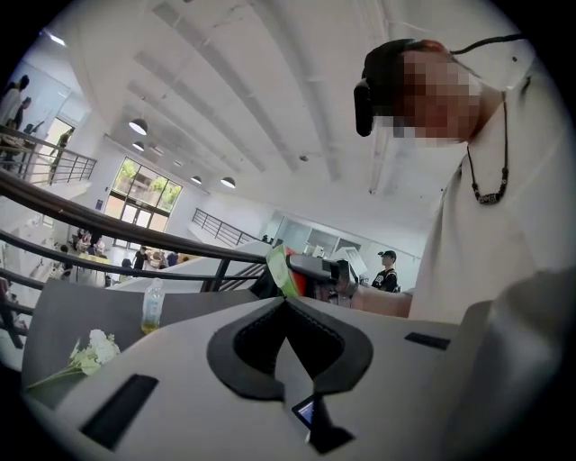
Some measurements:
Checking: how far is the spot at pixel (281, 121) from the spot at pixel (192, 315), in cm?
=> Roughly 368.9 cm in a straight line.
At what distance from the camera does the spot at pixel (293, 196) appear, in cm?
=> Around 448.0 cm.
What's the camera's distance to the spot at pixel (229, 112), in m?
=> Roughly 2.756 m from the viewpoint.
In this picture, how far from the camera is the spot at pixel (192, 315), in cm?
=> Somewhere near 48.8 cm.
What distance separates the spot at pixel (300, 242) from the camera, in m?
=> Somewhere near 5.596 m.
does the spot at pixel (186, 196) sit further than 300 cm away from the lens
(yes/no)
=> Yes.
